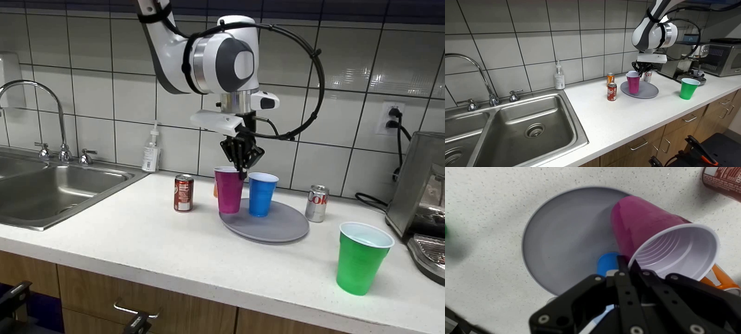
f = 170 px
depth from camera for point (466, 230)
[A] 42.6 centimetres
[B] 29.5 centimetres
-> [B] 29.5 centimetres
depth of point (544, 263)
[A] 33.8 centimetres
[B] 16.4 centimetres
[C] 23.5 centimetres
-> [A] 33.8 centimetres
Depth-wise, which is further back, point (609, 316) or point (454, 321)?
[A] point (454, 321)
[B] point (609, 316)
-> [A] point (454, 321)
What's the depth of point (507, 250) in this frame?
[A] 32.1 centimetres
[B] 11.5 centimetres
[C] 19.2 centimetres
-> [A] 32.1 centimetres
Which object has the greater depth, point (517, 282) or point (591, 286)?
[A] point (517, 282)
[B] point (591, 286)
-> [A] point (517, 282)
